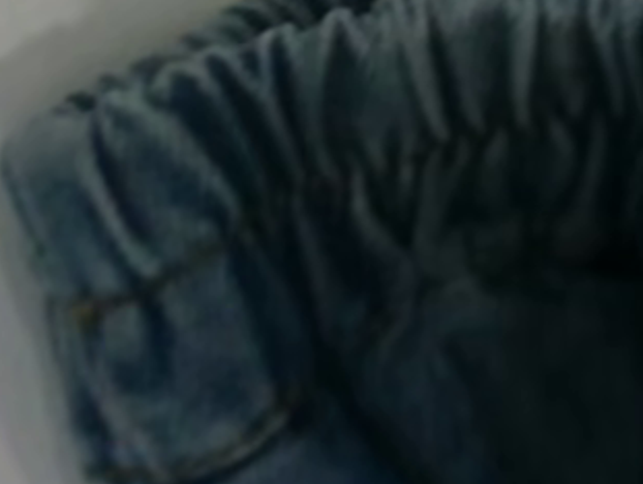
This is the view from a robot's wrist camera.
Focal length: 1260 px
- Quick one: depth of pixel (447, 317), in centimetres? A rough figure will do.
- 17 centimeters
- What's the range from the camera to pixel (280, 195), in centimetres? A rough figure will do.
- 16 centimeters
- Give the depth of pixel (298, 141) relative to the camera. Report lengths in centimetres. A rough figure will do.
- 16 centimeters
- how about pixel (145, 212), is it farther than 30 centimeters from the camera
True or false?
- false
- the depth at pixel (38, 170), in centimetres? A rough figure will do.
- 15 centimeters
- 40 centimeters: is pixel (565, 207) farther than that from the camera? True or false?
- false
